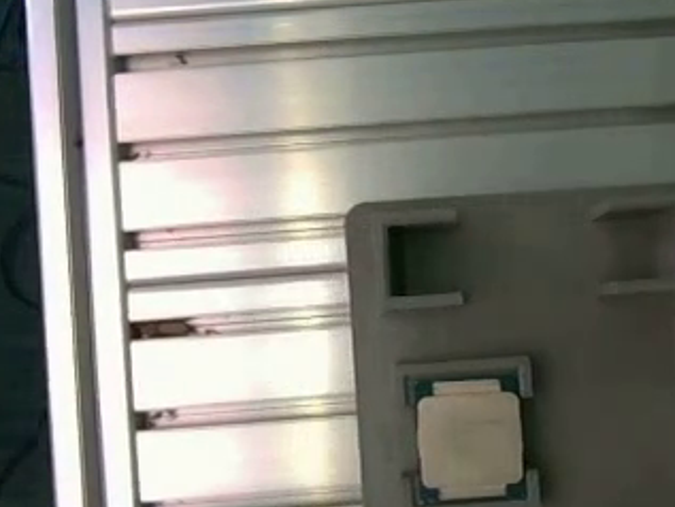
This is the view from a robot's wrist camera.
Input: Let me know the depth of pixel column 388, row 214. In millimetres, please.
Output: 332 millimetres
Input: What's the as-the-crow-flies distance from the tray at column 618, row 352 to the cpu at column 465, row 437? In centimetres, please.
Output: 7.7 centimetres
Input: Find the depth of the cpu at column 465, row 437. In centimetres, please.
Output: 34.7 centimetres
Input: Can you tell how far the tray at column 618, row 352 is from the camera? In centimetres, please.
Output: 35.6 centimetres
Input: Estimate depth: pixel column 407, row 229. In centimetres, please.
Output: 36.6 centimetres
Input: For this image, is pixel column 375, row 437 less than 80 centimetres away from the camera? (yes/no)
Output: yes
